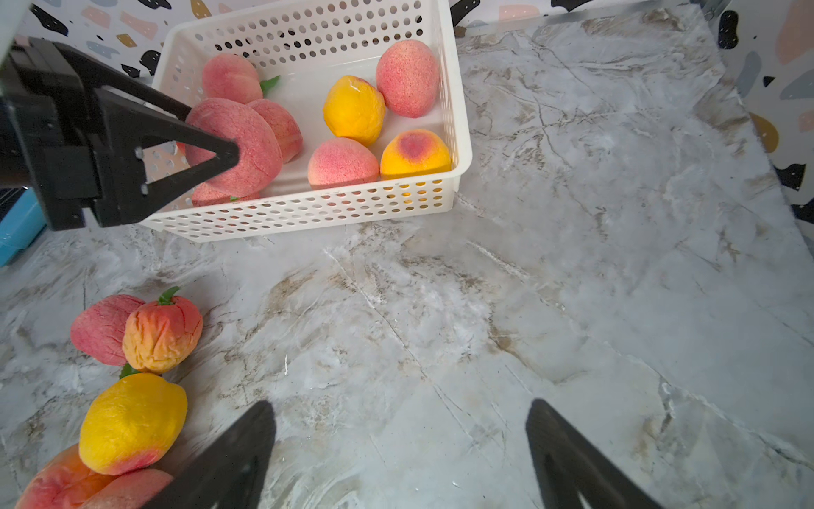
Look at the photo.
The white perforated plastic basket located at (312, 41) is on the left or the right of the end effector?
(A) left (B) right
(A) left

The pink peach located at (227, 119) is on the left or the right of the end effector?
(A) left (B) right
(A) left

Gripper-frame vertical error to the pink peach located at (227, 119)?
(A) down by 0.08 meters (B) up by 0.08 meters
(B) up by 0.08 meters

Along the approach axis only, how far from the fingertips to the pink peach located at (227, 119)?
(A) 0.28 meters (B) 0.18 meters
(B) 0.18 meters

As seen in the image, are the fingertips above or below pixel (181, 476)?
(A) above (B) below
(A) above

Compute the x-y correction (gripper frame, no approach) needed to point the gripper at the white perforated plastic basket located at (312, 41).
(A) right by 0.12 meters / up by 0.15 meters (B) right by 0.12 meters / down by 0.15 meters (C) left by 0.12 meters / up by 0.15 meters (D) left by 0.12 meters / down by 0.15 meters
(C) left by 0.12 meters / up by 0.15 meters

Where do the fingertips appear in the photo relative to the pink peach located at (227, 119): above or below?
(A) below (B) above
(A) below

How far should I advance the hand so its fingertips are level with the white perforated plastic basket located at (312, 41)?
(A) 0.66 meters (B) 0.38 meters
(B) 0.38 meters

